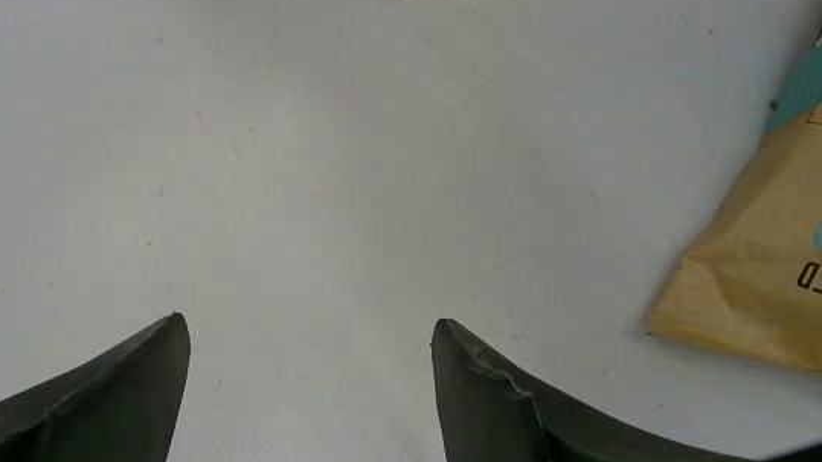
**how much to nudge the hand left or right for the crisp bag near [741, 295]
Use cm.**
20.2 right

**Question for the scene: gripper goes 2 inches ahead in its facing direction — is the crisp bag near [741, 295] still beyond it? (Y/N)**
Y.

